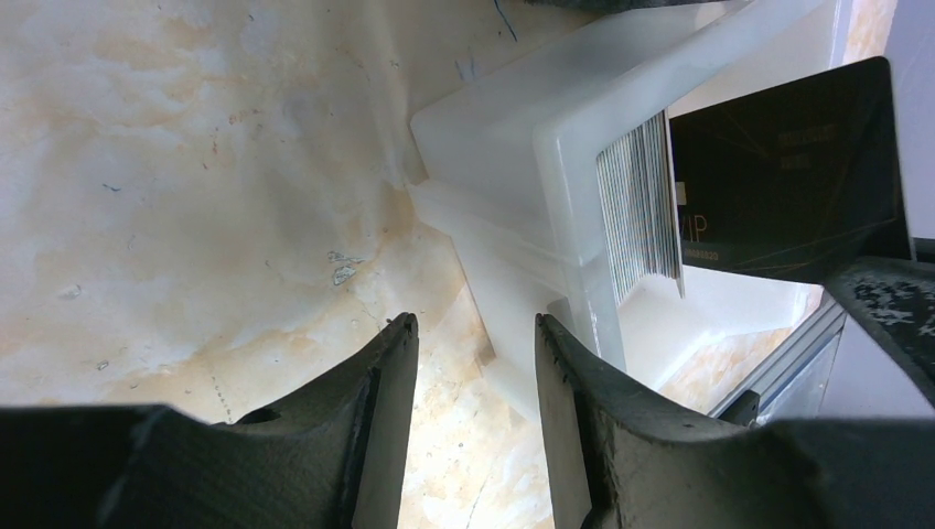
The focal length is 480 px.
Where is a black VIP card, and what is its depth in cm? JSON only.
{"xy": [787, 157], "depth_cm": 12.0}
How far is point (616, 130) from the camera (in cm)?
9.7
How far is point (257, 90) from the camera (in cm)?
12.4
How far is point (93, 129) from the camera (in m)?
0.108
